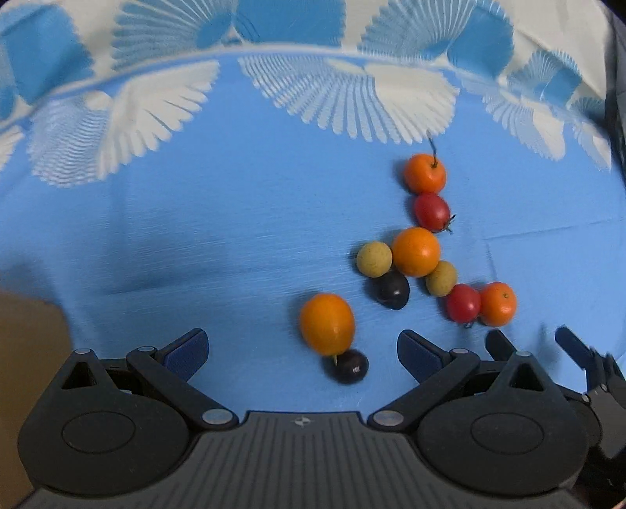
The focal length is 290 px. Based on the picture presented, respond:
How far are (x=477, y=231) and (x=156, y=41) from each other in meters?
0.386

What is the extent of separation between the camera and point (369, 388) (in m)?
0.185

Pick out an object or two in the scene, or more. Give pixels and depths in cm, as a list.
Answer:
- oval orange fruit (327, 323): 17.2 cm
- dark plum (350, 366): 17.3 cm

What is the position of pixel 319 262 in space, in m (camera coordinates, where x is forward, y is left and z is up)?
(0.209, -0.011, 0.000)

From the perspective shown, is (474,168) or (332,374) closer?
(332,374)

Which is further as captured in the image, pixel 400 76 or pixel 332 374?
pixel 400 76

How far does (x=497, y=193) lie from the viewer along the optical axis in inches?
10.09

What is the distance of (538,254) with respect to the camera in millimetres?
241

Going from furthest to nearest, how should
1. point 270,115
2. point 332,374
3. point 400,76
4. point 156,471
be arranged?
1. point 400,76
2. point 270,115
3. point 332,374
4. point 156,471

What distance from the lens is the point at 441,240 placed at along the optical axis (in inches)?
8.99

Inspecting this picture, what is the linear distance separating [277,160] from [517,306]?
25.7 cm

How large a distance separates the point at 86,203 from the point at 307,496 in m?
0.268

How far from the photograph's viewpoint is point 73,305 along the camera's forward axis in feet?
0.577

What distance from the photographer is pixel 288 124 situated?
24.5 cm

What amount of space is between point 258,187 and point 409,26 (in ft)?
0.979

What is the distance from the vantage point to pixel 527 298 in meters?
0.222

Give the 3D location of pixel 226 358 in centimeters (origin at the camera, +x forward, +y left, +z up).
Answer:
(18.1, 5.2, -6.4)

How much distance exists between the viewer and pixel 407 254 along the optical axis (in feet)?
0.646
